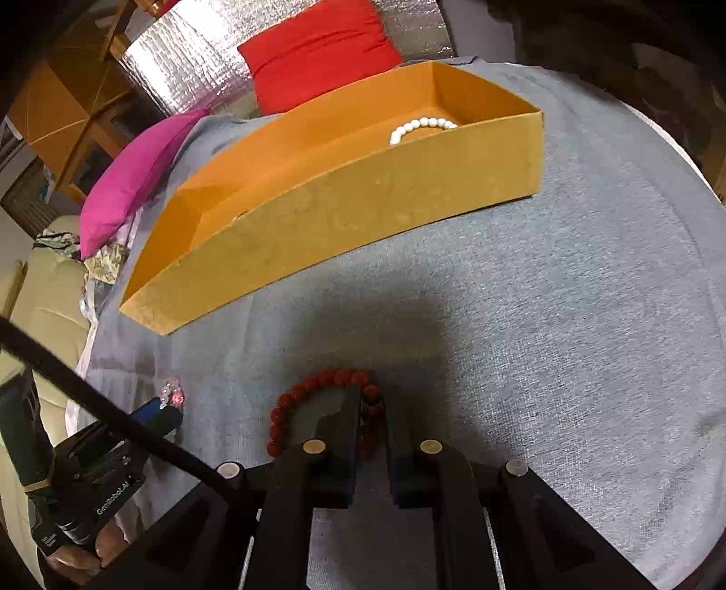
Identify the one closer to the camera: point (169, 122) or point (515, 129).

Point (515, 129) sits closer.

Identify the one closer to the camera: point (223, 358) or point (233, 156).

Point (223, 358) sits closer.

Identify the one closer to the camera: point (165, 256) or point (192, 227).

Point (165, 256) sits closer.

